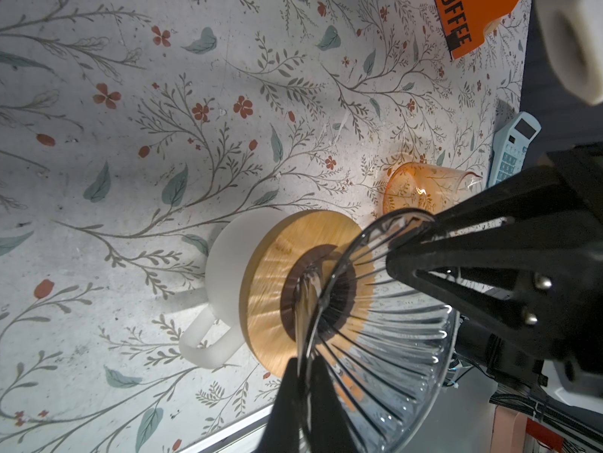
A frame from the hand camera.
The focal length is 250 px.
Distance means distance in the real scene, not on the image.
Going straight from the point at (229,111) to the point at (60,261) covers 0.152m.
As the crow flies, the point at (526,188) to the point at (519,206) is 0.008m.
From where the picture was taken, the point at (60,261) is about 0.163m away.
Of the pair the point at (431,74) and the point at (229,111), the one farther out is the point at (431,74).
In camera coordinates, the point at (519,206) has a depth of 0.119m.
